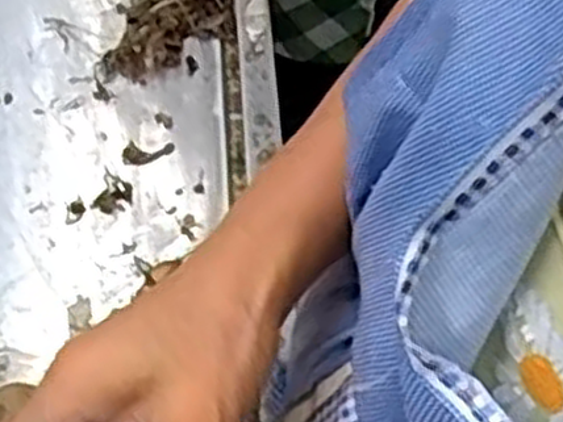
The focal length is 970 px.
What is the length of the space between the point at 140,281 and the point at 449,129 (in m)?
0.27

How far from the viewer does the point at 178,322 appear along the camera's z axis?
0.32 metres

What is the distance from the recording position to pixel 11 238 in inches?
19.02

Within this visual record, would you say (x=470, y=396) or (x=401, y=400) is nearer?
(x=470, y=396)

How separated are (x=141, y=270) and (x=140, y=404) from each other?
172 millimetres

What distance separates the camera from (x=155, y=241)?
0.49 m

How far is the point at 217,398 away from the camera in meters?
0.31

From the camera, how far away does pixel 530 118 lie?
0.672 feet

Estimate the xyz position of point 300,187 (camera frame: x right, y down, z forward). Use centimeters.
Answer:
(0.6, -0.8, 34.6)

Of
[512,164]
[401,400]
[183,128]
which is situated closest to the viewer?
[512,164]

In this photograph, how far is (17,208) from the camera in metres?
0.49

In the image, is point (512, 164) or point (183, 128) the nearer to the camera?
point (512, 164)

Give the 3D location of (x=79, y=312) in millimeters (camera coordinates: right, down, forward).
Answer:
(-98, 50, 469)

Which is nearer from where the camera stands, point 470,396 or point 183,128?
point 470,396

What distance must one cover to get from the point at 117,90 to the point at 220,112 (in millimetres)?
60

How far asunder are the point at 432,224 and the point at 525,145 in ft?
0.09

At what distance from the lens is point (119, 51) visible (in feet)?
1.80

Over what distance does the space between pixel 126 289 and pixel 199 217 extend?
5.6 centimetres

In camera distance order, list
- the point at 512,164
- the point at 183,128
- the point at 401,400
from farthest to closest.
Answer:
the point at 183,128
the point at 401,400
the point at 512,164

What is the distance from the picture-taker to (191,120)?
53.8 centimetres

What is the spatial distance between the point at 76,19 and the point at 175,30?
63 millimetres

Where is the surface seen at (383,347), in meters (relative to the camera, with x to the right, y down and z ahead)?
(0.026, 0.036, 0.263)

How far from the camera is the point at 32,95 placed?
1.744 ft
